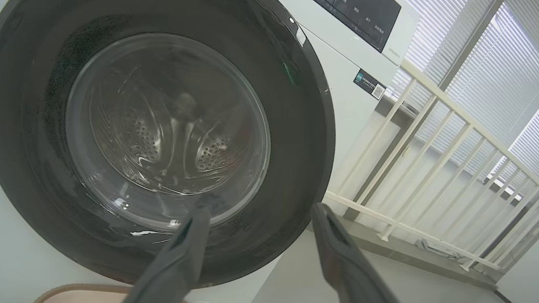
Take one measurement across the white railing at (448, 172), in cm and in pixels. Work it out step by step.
Actual span ≈ 93.7 cm
Opposite edges: (394, 234), (486, 129)
Span in pixels = √((486 - 394)² + (234 - 129)²) = 140 px
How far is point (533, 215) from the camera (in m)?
2.199
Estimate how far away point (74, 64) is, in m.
0.331
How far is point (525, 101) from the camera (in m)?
1.795
